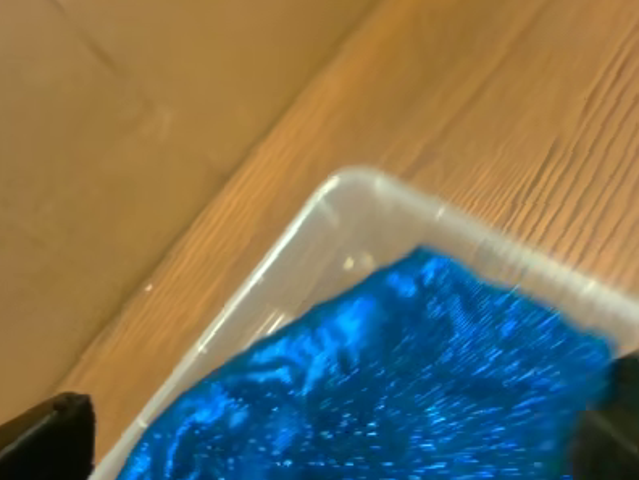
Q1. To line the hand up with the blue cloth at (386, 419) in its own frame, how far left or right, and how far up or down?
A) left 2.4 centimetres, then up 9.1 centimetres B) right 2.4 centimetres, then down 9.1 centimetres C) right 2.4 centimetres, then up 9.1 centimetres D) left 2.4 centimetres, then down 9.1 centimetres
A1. B

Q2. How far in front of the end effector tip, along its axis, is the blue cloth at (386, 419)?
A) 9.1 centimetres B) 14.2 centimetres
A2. A

